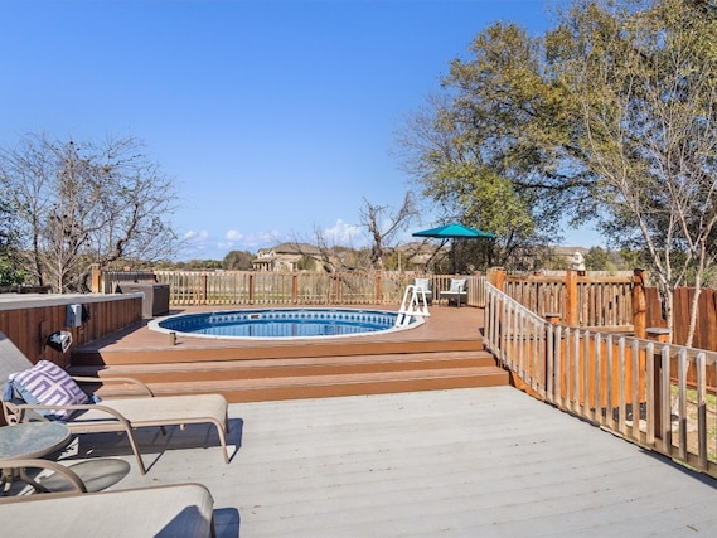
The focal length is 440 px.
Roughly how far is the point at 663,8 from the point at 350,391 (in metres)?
9.84

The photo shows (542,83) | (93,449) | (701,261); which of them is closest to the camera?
(93,449)

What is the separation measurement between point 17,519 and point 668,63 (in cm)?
1077

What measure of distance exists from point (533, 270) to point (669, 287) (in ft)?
38.5

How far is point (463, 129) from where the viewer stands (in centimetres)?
1647

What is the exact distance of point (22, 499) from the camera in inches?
72.7

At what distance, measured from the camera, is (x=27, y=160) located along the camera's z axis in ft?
34.4

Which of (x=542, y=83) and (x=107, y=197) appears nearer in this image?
(x=107, y=197)

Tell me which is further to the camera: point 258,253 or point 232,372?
point 258,253

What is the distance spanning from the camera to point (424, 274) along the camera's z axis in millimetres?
14667

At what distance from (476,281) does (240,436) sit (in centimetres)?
986

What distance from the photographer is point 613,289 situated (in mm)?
6844

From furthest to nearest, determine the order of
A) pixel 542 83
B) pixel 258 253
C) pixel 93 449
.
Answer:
pixel 258 253 > pixel 542 83 > pixel 93 449

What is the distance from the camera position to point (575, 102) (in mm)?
10600

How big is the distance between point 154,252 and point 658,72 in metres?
12.3

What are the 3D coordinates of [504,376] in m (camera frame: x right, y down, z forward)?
(1.81, 1.32, 5.49)

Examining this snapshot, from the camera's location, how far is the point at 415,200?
1792 centimetres

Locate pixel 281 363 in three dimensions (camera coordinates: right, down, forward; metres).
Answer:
(-0.92, 1.14, 5.33)

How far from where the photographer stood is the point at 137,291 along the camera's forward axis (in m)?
8.84

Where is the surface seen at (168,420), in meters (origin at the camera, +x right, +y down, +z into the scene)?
(-1.30, 1.03, 3.02)

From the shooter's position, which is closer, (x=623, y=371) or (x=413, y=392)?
(x=623, y=371)

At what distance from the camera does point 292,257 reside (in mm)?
35807

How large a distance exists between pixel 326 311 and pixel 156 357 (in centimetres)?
685
